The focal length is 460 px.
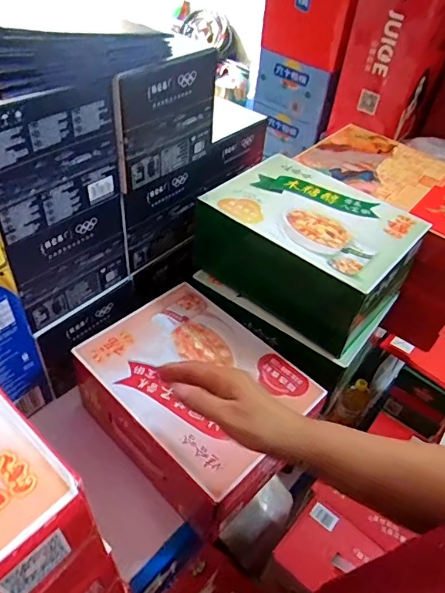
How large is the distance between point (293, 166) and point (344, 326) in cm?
29.2

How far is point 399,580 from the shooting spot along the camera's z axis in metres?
0.293

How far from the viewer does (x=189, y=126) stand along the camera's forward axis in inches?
23.77

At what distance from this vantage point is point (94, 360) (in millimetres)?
594

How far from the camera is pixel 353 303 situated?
0.563 metres

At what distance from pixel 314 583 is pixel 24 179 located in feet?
2.268

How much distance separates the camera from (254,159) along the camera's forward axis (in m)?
0.812

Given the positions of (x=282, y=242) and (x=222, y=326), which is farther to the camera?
(x=222, y=326)

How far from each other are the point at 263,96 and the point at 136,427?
1.029 m

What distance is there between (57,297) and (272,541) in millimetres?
929

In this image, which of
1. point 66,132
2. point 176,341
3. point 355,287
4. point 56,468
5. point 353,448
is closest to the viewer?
point 56,468

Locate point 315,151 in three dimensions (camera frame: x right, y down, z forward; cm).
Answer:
(17.1, -26.6, 84.7)

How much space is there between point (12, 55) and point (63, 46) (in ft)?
0.159

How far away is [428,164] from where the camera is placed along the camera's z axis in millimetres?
879

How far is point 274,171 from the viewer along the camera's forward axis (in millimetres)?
729

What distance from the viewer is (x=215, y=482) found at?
1.639 feet

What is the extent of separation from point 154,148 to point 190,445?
1.188 ft

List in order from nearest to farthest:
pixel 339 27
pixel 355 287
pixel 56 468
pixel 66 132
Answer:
pixel 56 468 → pixel 66 132 → pixel 355 287 → pixel 339 27

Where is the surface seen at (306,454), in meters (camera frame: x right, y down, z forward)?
(0.074, 0.138, 0.403)

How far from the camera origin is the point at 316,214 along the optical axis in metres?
0.643

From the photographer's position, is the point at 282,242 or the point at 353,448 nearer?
the point at 353,448

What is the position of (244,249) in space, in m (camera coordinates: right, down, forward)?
(0.031, -0.066, 0.648)

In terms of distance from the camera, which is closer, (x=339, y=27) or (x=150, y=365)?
(x=150, y=365)
